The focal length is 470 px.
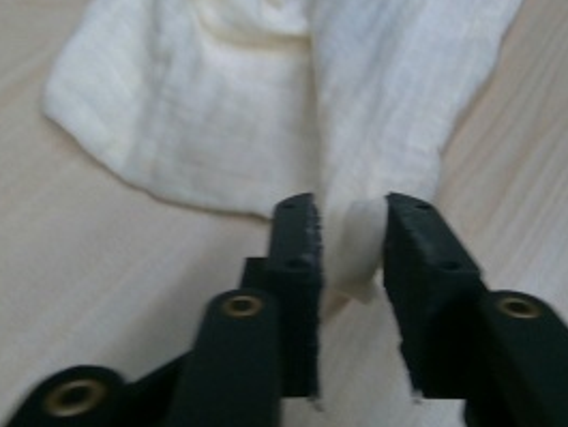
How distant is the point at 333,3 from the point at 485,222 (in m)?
0.097

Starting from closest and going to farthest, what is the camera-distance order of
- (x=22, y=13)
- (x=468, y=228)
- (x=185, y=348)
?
(x=185, y=348) < (x=468, y=228) < (x=22, y=13)

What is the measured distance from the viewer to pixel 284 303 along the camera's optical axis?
76mm

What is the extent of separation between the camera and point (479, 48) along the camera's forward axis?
18.3 centimetres

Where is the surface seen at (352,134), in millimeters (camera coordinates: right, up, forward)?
(22, 25, 146)

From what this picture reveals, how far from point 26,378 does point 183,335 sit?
42 millimetres

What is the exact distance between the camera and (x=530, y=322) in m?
0.065

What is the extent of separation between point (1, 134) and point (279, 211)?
11.2 centimetres

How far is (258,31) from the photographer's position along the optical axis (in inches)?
6.86

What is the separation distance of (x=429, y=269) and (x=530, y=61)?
157 mm

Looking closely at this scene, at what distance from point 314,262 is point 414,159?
0.088 metres

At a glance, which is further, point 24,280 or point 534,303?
point 24,280

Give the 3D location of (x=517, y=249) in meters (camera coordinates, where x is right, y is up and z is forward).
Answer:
(0.079, -0.012, 0.153)

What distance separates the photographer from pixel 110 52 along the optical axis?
0.172 m

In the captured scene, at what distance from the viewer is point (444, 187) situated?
161 millimetres

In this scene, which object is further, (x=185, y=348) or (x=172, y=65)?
(x=172, y=65)

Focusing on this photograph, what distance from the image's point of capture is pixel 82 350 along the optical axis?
0.132 m

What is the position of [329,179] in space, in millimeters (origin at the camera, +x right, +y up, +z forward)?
(13, 10, 132)

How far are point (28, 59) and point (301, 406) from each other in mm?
150

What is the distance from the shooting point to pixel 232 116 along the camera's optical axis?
0.161 metres

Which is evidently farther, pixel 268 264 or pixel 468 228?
pixel 468 228

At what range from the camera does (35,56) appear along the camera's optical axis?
17.0 centimetres

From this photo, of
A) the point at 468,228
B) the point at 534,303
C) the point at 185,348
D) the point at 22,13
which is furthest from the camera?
the point at 22,13
